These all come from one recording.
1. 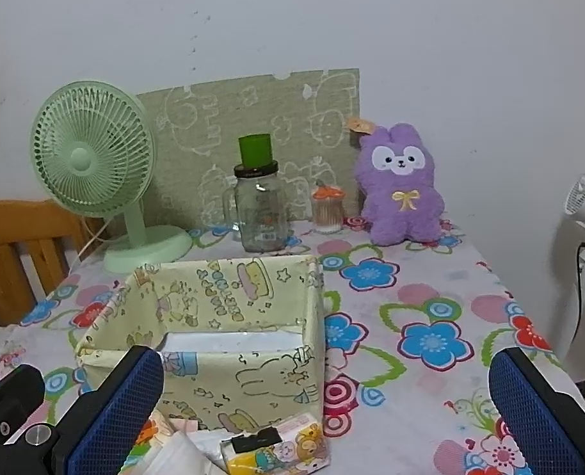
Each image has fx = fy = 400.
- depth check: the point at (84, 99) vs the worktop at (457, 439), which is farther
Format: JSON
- {"estimate": "point at (84, 99)"}
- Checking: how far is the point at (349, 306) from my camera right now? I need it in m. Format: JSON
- {"estimate_m": 0.476}
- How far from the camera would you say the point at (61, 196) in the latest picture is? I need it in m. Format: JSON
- {"estimate_m": 0.553}
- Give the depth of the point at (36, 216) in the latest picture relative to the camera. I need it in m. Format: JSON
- {"estimate_m": 0.767}
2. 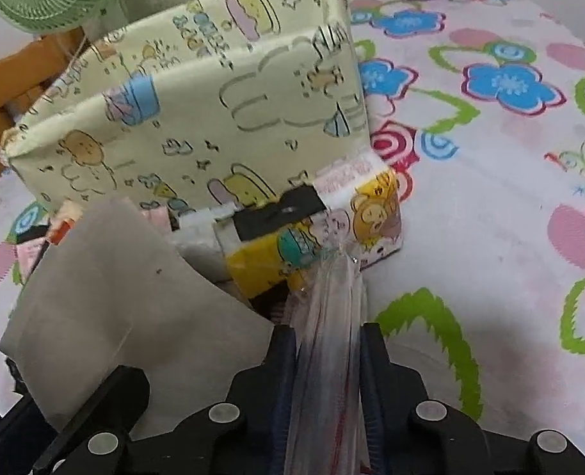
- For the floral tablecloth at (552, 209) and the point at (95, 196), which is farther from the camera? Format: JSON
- {"estimate": "point at (95, 196)"}
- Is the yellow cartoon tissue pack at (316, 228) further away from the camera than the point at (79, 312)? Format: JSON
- {"estimate": true}
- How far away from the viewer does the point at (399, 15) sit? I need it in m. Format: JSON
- {"estimate_m": 0.389}
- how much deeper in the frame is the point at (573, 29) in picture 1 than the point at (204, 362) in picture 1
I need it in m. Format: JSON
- {"estimate_m": 0.312}
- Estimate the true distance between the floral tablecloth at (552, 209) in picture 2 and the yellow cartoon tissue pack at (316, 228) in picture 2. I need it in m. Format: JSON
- {"estimate_m": 0.126}
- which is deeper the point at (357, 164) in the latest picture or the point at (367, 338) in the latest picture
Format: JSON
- {"estimate": "point at (357, 164) in the latest picture"}
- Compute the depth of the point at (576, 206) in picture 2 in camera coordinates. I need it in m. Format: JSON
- {"estimate_m": 0.165}
